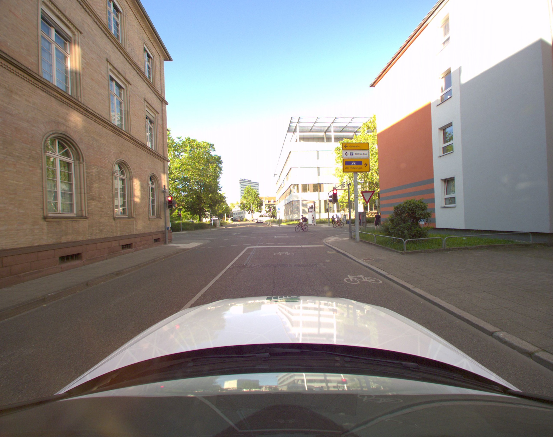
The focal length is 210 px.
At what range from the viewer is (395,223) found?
29.7 ft

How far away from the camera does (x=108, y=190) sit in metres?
9.09

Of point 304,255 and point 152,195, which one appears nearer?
point 304,255

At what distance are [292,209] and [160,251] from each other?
1530 inches

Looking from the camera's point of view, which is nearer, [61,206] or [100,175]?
[61,206]

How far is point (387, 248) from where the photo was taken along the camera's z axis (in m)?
8.63

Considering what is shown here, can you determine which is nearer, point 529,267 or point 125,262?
point 529,267

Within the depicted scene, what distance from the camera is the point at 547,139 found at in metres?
7.20

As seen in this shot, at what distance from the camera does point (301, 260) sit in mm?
7603

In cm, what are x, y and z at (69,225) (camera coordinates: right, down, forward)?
(-730, 26, 716)

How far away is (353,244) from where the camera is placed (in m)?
10.8

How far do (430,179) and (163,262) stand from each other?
14547mm

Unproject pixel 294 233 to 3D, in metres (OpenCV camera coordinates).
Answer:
(1.32, 1.52, 19.04)

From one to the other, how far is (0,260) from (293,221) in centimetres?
4028

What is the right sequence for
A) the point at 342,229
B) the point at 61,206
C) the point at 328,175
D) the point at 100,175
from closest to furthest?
1. the point at 61,206
2. the point at 100,175
3. the point at 342,229
4. the point at 328,175

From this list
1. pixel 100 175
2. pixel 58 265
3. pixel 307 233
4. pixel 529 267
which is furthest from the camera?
pixel 307 233

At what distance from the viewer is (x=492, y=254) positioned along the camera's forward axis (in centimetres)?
650

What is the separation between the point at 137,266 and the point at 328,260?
6999 millimetres

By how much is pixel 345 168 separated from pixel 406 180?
19.0 ft

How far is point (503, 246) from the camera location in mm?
7452

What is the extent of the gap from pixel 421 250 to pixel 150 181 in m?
15.3

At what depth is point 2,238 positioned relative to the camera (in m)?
5.29

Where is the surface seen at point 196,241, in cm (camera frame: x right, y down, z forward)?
(-653, 188, 1617)
